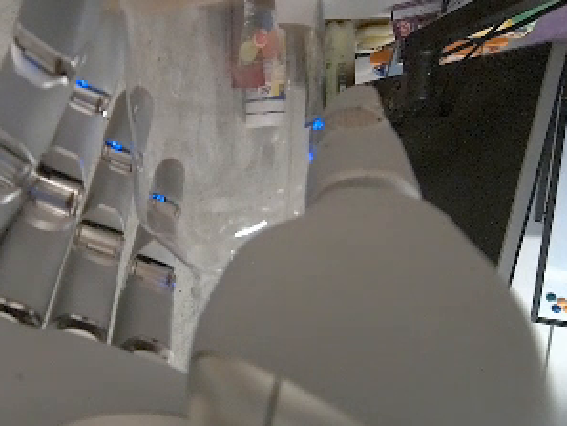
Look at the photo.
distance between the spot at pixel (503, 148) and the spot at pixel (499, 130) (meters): 0.03
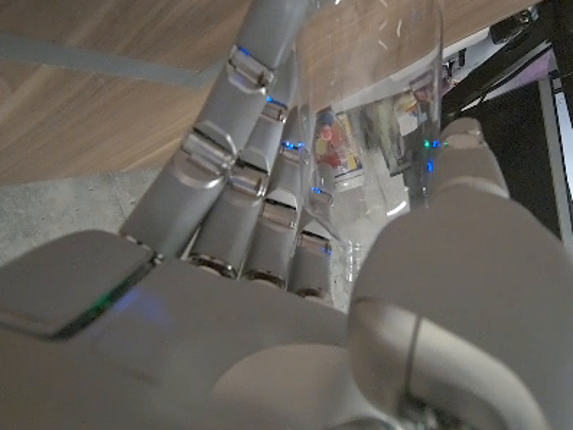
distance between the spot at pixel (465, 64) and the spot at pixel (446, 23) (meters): 0.42
